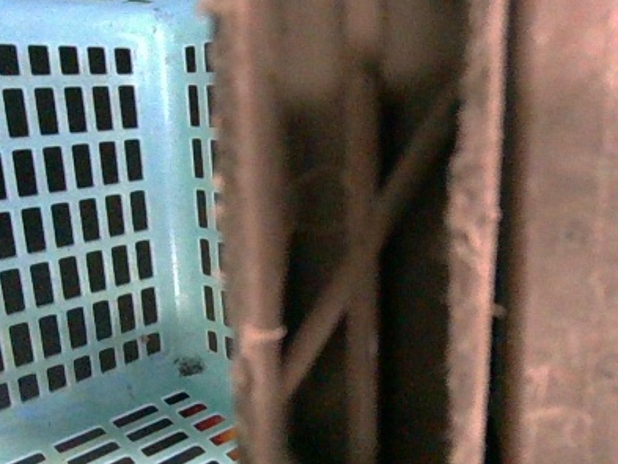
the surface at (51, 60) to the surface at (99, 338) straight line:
14.0 centimeters.
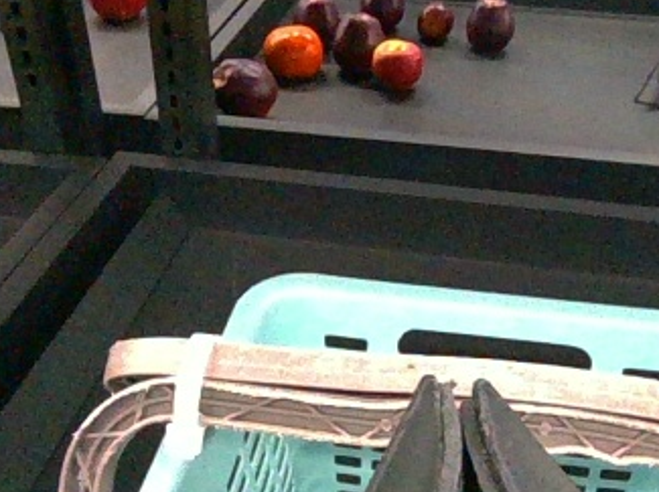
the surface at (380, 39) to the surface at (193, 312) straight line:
61.9 centimeters.
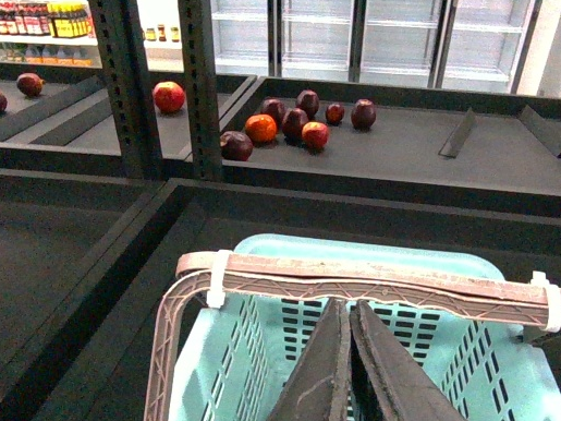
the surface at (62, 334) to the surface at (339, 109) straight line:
104.1 centimeters.
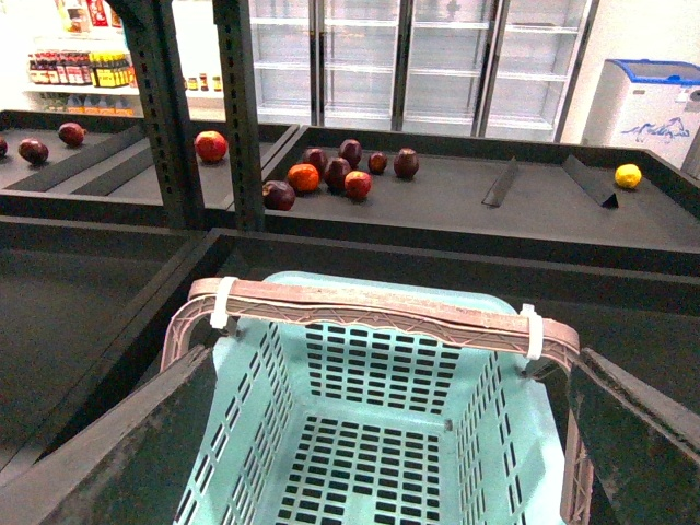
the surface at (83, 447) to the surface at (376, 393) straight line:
53.5 centimeters.
